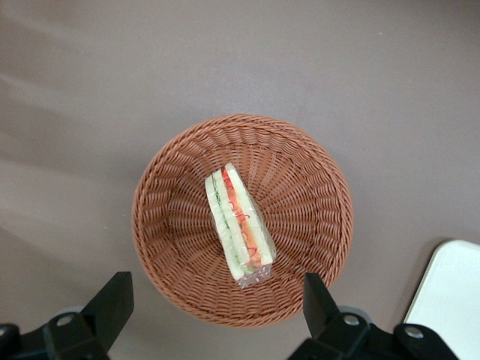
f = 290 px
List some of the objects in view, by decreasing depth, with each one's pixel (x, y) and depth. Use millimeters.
1. white tray: [446, 301], 456 mm
2. brown wicker basket: [303, 197], 420 mm
3. wrapped sandwich: [250, 250], 322 mm

